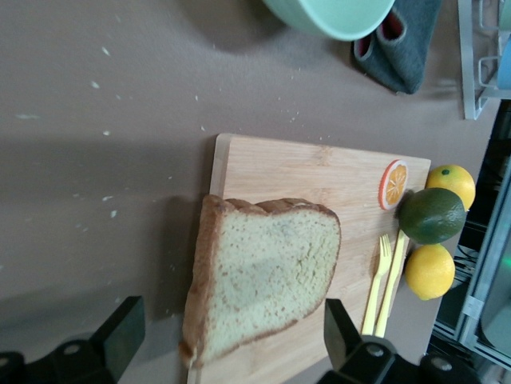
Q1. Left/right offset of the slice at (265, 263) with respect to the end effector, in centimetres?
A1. right by 1.7

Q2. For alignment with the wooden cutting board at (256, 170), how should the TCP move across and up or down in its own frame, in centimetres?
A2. right by 1.1, then up by 6.9

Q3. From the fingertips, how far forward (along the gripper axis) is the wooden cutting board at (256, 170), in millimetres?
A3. 62

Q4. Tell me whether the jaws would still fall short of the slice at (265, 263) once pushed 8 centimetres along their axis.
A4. No.

